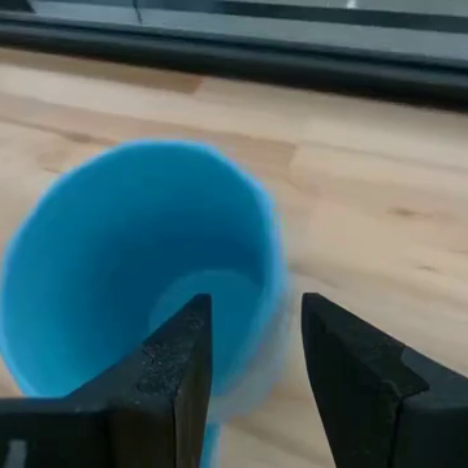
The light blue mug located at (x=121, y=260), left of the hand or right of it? left
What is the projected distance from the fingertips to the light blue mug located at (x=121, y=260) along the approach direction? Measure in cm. 6 cm
